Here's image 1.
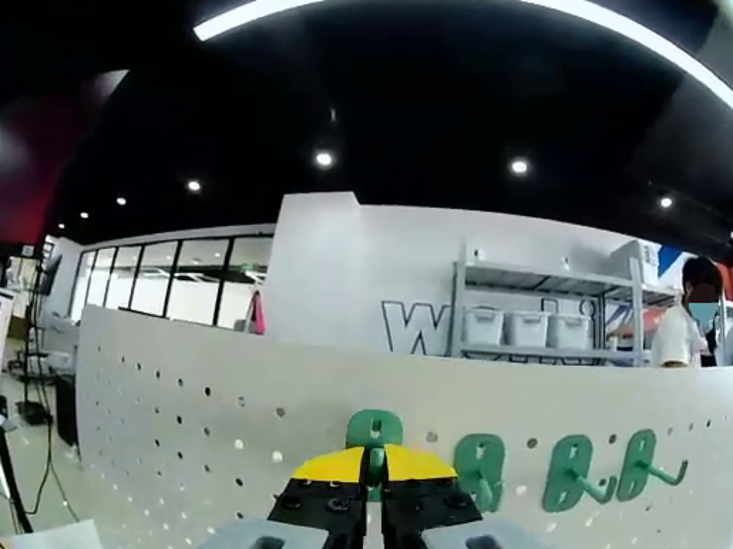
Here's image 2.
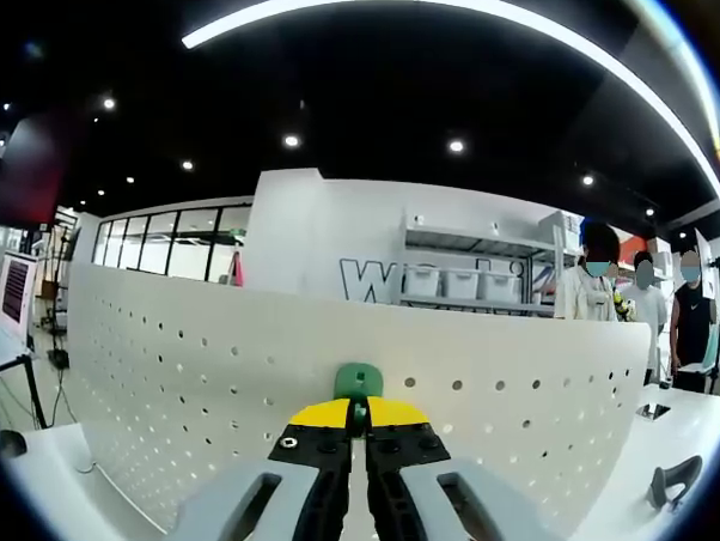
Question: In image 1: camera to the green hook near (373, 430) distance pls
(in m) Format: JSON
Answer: {"estimate_m": 0.12}

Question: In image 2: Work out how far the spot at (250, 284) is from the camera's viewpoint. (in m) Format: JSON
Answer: {"estimate_m": 2.51}

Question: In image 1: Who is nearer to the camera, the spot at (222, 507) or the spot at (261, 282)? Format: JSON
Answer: {"estimate": "spot at (222, 507)"}

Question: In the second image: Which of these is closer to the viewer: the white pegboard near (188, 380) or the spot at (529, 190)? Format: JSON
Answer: {"estimate": "white pegboard near (188, 380)"}

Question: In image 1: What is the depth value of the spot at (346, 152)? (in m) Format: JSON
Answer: {"estimate_m": 2.64}

